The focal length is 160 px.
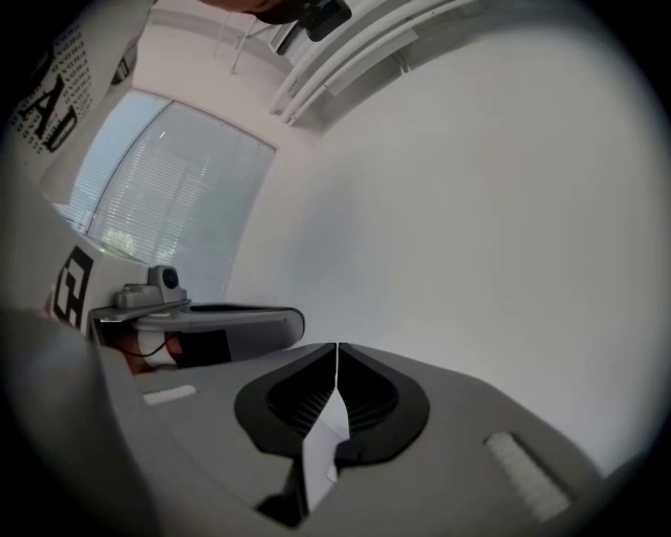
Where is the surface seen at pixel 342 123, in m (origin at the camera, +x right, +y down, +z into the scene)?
(0.052, -1.149, 1.023)

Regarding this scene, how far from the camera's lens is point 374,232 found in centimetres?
51.4

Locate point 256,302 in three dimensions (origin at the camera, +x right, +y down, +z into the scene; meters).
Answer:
(-0.591, 0.273, 1.094)

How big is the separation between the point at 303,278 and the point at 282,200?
2.634 ft

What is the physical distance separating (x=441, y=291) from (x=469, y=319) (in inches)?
3.36

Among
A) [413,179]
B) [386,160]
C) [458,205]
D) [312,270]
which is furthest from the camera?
[312,270]

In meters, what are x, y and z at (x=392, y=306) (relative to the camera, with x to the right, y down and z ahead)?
(0.150, 0.108, 0.400)

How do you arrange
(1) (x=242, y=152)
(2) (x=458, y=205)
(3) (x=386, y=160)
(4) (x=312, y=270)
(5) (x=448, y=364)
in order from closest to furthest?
(5) (x=448, y=364), (2) (x=458, y=205), (3) (x=386, y=160), (4) (x=312, y=270), (1) (x=242, y=152)

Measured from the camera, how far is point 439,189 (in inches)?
14.65

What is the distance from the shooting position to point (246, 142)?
100.2 cm

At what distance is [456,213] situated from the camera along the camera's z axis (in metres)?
0.33

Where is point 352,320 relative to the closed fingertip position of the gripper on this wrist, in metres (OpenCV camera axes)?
(0.061, 0.120, 0.380)

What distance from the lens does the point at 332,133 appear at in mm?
1088

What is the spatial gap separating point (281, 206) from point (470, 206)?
1.25 metres

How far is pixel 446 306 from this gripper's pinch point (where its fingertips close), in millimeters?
319

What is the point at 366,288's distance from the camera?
480mm

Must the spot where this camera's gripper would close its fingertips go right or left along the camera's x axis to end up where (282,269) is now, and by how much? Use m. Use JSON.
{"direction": "left", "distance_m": 0.345}

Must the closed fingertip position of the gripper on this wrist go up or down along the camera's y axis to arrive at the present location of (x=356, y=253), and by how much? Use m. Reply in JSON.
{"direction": "up", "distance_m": 0.097}

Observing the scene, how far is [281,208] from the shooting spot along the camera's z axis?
122.3 cm

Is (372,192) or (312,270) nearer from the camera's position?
(372,192)

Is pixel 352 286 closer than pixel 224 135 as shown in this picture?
Yes

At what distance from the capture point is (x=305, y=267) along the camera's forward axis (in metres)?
0.79

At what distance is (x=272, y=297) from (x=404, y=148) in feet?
3.63

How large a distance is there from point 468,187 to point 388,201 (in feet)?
0.82

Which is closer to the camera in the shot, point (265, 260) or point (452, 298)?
point (452, 298)

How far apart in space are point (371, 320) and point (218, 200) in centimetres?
121.9

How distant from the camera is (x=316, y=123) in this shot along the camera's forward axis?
4.528 ft
